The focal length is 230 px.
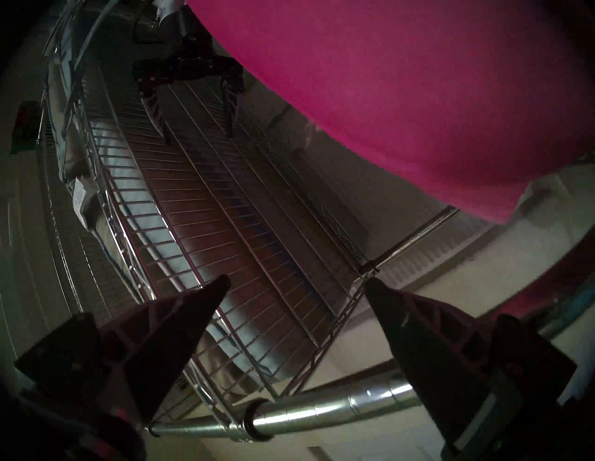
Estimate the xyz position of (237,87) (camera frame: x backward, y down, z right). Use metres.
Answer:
(-0.294, -0.196, -0.080)

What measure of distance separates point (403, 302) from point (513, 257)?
57.9 centimetres

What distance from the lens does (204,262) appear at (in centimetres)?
26.2

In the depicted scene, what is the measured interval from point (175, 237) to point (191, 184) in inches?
4.56

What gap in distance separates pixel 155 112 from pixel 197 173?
11.6cm

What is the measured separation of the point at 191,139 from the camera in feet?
1.356

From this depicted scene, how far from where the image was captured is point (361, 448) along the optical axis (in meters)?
0.730

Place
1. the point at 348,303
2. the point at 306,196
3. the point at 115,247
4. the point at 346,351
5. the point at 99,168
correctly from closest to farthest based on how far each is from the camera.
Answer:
the point at 99,168 < the point at 115,247 < the point at 348,303 < the point at 306,196 < the point at 346,351

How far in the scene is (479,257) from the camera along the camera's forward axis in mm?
477

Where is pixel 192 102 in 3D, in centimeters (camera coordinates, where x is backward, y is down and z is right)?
(-51.7, -31.1, -25.3)

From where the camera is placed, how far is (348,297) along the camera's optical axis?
0.426 m

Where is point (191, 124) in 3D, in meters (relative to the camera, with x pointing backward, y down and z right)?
(-0.451, -0.221, -0.219)

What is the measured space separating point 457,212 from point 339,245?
10.15 inches

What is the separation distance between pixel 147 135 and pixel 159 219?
171mm

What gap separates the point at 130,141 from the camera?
29.5 cm

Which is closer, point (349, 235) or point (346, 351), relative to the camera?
point (349, 235)

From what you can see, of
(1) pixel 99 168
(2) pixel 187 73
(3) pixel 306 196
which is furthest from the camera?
(3) pixel 306 196

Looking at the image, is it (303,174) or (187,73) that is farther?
(303,174)

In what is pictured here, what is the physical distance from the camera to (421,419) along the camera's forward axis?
1.958 ft

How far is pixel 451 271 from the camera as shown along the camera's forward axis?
0.512m

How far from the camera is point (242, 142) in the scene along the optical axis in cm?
55.9

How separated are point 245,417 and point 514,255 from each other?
61.2cm

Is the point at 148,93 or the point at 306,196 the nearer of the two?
the point at 148,93
